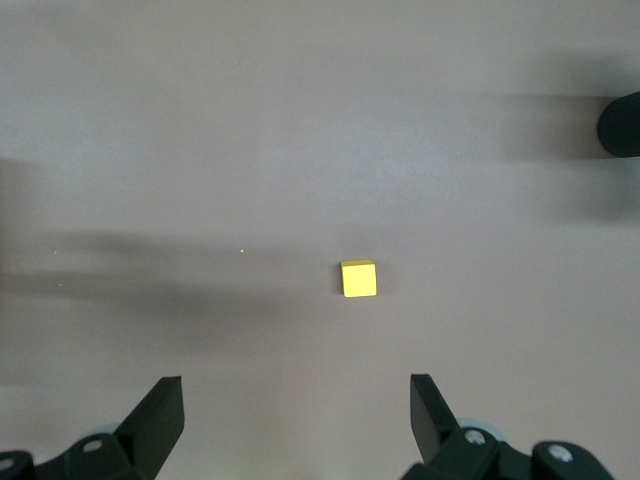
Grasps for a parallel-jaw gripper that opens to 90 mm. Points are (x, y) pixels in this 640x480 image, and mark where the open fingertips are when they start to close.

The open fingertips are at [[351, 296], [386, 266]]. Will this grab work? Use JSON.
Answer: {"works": false, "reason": "slips"}

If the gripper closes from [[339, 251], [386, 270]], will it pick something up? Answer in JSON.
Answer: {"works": false, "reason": "slips"}

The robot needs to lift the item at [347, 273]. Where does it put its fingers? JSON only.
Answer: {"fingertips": [[336, 278], [379, 274]]}

